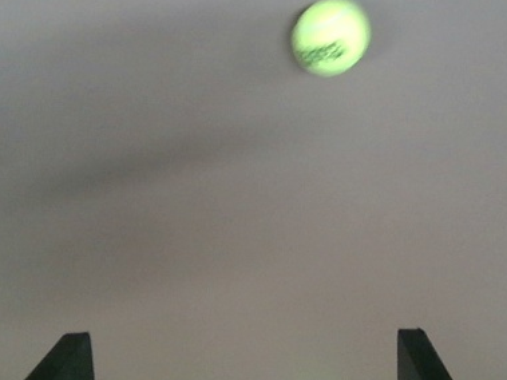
- Teleop here, how wide is the yellow-green tennis ball at (332, 31) so I can set the jaws in millimetres? No need to be exact.
- 76 millimetres
- What's the camera depth reading for the yellow-green tennis ball at (332, 31) in millimetres? No need to be exact.
- 470 millimetres
